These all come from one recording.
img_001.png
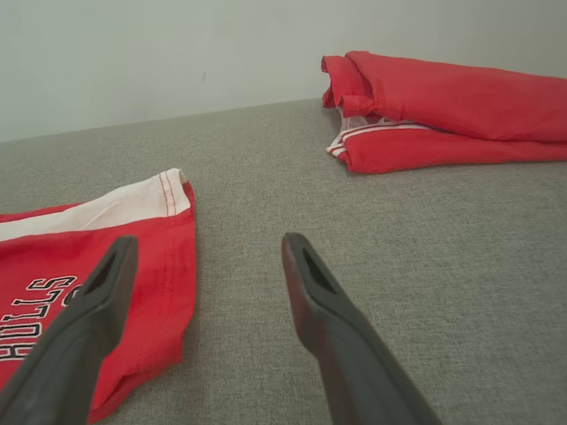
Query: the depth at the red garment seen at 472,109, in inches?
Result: 11.1
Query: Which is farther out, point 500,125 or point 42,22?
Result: point 42,22
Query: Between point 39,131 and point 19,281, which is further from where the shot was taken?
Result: point 39,131
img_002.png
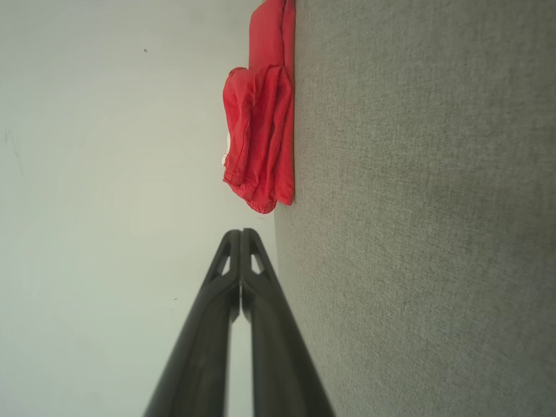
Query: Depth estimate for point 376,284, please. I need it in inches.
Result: 7.2
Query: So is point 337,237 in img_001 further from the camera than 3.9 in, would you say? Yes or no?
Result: yes
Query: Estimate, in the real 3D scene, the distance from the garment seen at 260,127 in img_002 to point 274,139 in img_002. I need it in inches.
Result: 0.7
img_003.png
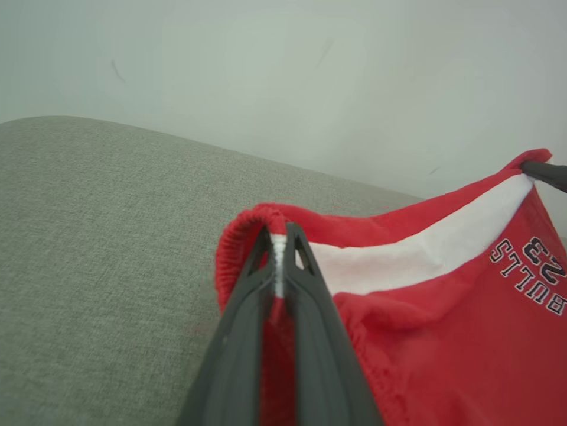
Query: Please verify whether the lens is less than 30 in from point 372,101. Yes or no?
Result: yes
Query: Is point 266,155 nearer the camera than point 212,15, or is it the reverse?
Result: point 212,15
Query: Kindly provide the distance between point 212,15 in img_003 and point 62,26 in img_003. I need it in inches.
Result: 8.4
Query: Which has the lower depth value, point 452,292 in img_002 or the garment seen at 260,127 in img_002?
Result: point 452,292 in img_002
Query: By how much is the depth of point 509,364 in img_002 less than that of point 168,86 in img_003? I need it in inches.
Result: 11.7
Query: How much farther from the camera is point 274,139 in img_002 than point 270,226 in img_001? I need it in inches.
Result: 2.2
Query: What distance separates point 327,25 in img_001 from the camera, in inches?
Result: 19.4
